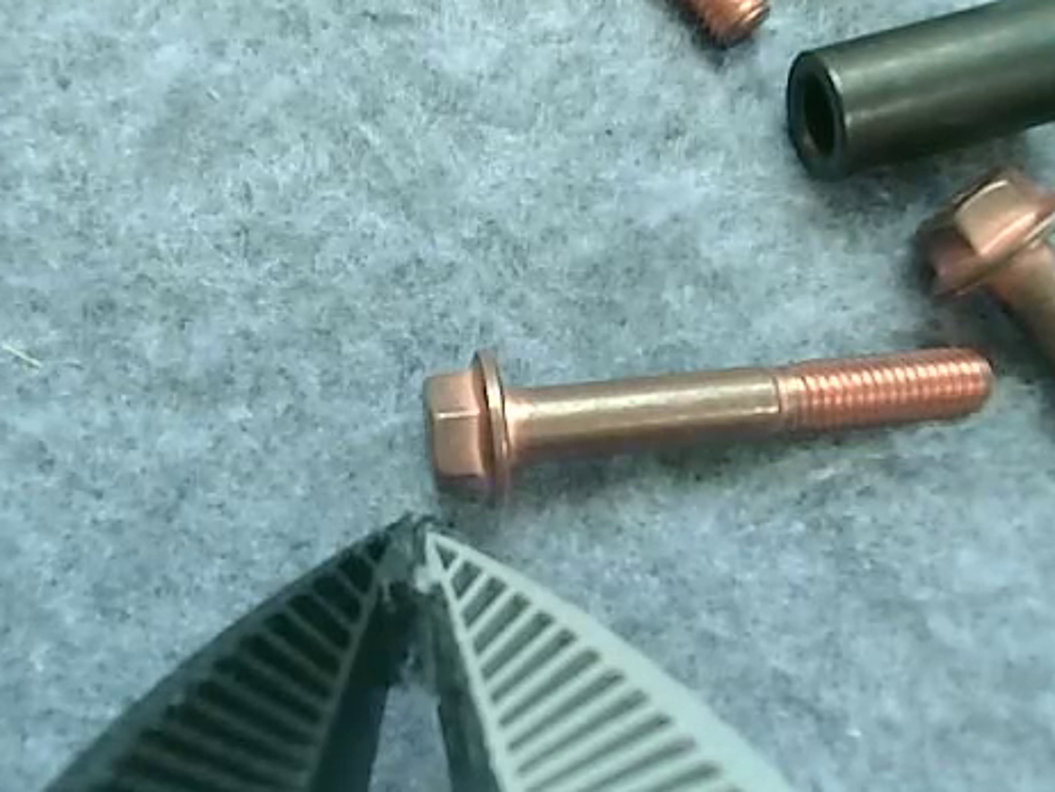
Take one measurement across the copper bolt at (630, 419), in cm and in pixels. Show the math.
Physical size ≈ 7.1 cm
Edge pixels: (428, 421), (951, 418)
Size in pixels = √((951 − 428)² + (421 − 418)²) = 523 px
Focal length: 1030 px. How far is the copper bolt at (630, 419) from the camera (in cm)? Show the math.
Depth = focal length × physical size ÷ size in pixels = 1030 × 7.1 ÷ 523 = 14.0 cm
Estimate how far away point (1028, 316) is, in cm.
13.4
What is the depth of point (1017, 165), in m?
0.145
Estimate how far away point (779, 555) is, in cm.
14.0
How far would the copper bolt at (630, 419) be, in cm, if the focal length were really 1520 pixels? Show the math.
Depth = focal length × physical size ÷ size in pixels = 1520 × 7.1 ÷ 523 = 20.6 cm
